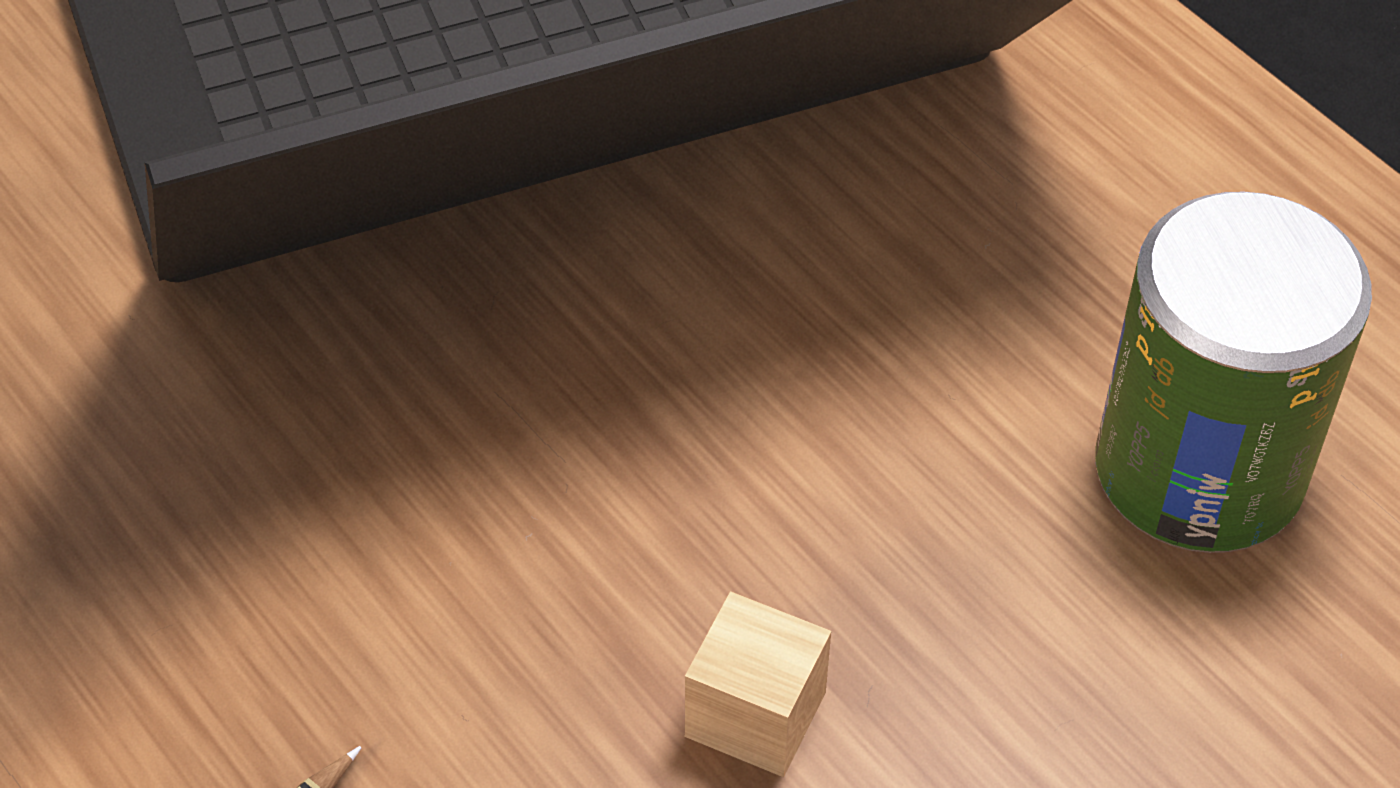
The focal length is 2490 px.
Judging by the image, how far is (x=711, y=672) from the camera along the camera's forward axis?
780mm

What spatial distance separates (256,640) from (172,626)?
0.096 ft

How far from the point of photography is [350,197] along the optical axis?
2.790 feet

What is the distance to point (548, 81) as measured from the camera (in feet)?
2.418

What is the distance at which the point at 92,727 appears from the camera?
2.661 ft

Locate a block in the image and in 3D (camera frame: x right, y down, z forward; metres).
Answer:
[756, 683], at (0.018, 0.091, 0.778)

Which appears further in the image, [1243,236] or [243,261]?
[243,261]

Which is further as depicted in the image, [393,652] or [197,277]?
[197,277]

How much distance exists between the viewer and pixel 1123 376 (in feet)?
2.690

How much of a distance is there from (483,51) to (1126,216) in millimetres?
259

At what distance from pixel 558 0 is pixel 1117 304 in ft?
0.844

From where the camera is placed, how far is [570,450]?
879 mm

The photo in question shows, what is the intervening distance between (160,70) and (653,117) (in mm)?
217

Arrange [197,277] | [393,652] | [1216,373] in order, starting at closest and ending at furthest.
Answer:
1. [1216,373]
2. [393,652]
3. [197,277]

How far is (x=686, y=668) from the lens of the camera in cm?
82.6

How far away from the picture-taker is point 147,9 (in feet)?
3.259

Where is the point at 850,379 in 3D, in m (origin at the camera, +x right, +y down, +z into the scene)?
(0.054, -0.005, 0.899)

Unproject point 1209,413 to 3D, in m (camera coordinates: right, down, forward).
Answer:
(0.162, 0.006, 0.790)
